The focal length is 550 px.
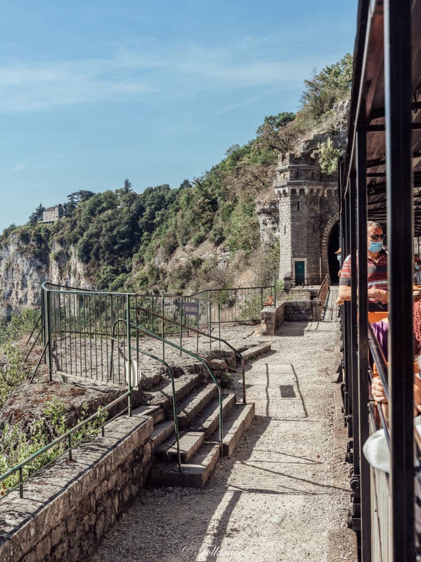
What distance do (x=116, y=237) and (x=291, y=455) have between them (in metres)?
67.1

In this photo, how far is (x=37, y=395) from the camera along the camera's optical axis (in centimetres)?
604

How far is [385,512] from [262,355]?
32.3 feet

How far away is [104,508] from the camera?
4609 millimetres

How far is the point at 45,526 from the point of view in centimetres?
362

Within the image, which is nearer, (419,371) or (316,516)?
(419,371)

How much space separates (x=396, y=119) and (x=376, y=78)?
885 mm

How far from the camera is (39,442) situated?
5219mm

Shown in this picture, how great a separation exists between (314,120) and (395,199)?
1632 inches

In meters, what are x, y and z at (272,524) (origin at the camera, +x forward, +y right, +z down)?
(4.77, 0.54, 2.10)

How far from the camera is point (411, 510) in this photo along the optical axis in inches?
53.9

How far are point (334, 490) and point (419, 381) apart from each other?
3.48 m

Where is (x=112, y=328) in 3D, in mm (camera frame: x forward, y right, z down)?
(6461, -1145, 555)

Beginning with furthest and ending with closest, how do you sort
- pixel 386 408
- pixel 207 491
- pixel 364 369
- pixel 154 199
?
pixel 154 199, pixel 207 491, pixel 364 369, pixel 386 408

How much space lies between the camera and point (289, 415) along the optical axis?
25.9 ft

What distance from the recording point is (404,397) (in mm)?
1379

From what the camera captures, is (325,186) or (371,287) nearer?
(371,287)

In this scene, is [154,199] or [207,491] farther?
[154,199]

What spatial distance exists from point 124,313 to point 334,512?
3.17m

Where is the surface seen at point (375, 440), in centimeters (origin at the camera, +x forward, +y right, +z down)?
(191, 57, 55)

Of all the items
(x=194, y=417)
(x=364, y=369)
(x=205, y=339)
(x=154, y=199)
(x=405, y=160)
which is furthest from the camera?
(x=154, y=199)

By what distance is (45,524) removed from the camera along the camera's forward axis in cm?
362

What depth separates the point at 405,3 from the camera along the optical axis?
1.34 meters
